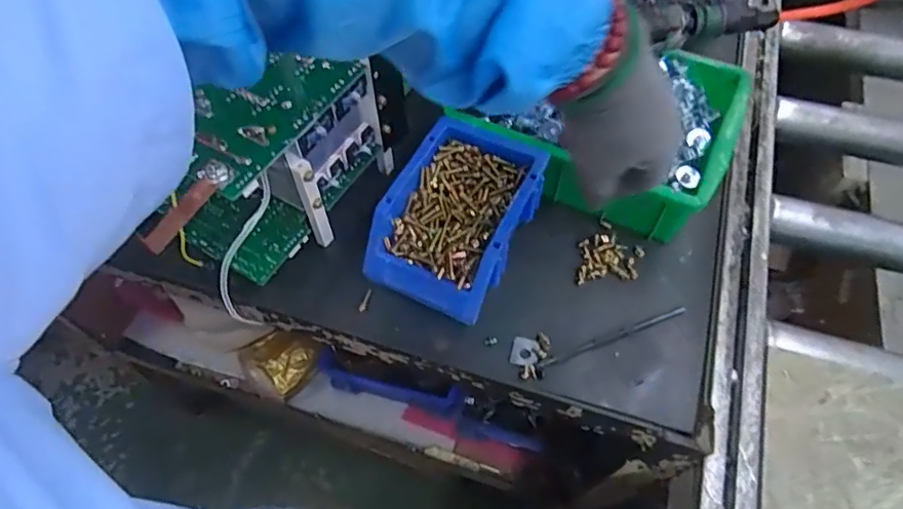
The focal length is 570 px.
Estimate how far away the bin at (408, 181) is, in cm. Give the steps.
Opposite edges: (492, 131), (413, 299)
True span ≈ 16.0 cm
Apparent span = √((492 − 413)² + (299 − 131)²) = 186 px
Depth = focal length × true span ÷ apparent span = 570 × 16.0 ÷ 186 = 49.0 cm
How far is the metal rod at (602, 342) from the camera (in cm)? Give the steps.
Opposite edges: (536, 367), (685, 308)
True span ≈ 13.2 cm
Apparent span = √((685 − 536)² + (367 − 308)²) = 160 px
Depth = focal length × true span ÷ apparent span = 570 × 13.2 ÷ 160 = 47.0 cm
